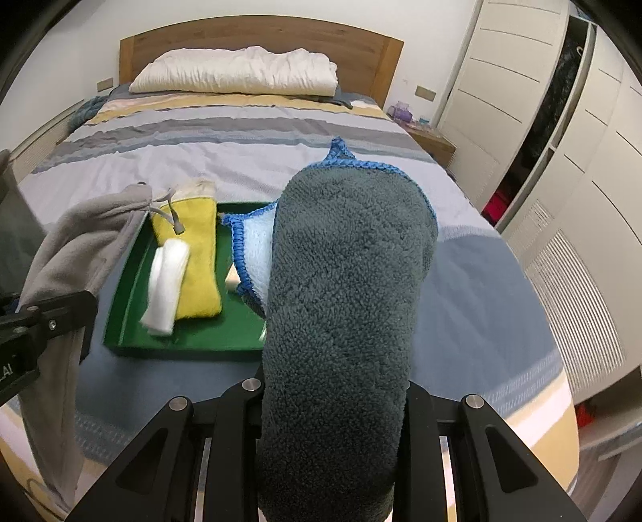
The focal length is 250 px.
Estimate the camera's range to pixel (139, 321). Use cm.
roughly 22.1 cm

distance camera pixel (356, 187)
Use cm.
roughly 8.4 cm

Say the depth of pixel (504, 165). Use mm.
roughly 1017 mm

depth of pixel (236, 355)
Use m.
roughly 0.220 m

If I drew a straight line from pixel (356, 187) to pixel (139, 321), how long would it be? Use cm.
roughly 26.4 cm

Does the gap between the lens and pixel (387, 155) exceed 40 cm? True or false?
true

